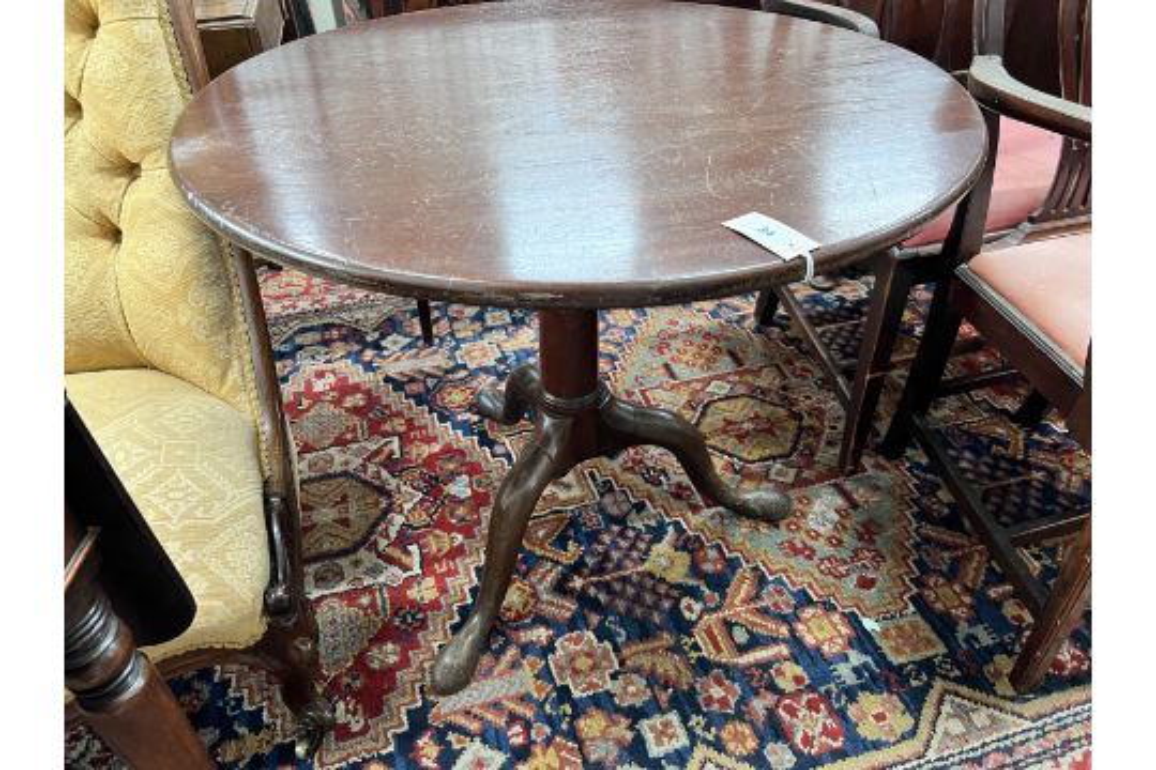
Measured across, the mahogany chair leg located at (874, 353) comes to 4.9 cm.
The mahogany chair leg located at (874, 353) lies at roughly 169.2 cm from the camera.
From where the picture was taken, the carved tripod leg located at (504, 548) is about 153.0 cm away.
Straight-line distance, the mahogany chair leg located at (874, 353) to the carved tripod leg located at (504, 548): 66.7 cm.
